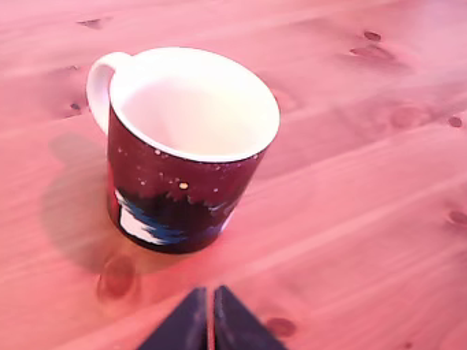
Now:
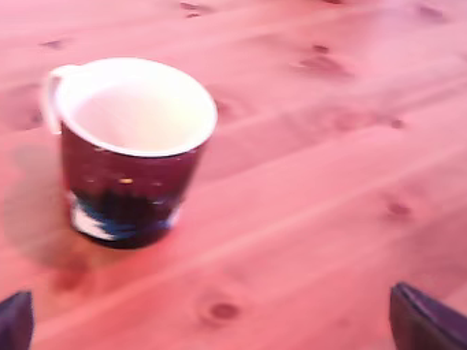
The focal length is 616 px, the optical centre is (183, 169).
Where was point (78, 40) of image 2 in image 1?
[118, 19]
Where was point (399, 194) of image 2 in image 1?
[460, 201]
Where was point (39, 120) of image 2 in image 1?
[78, 108]
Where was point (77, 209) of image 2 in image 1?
[124, 211]
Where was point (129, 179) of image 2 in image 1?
[185, 184]
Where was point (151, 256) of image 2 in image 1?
[201, 262]
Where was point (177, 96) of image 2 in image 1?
[237, 91]
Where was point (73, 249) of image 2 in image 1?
[118, 252]
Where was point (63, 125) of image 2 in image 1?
[116, 121]
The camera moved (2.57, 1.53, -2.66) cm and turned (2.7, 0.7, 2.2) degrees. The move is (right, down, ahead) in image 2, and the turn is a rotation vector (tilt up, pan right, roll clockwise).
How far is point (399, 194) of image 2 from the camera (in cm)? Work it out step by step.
Match in image 1: (460, 201)
Lens distortion: small
With the camera's turn undone = (460, 201) rotated by (-2.7, -0.7, -2.2) degrees = (453, 219)
Disparity in x = 453 - 399 = 54 px
Pixels from centre = 453 - 183 = 270 px
Depth = (focal length * move right - pixels from centre * move ahead) / disparity = (616 * 2.57 - 270 * (-2.66)) / 54 = (1583.12 - (-718.2)) / 54 = 2301.32 / 54 = 42.6 cm
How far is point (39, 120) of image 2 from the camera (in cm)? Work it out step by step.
Match in image 1: (78, 108)
Lens distortion: small
With the camera's turn undone = (78, 108) rotated by (-2.7, -0.7, -2.2) degrees = (69, 141)
Disparity in x = 69 - 39 = 30 px
Pixels from centre = 69 - 183 = -114 px
Depth = (focal length * move right - pixels from centre * move ahead) / disparity = (616 * 2.57 - (-114) * (-2.66)) / 30 = (1583.12 - 303.24) / 30 = 1279.88 / 30 = 42.7 cm
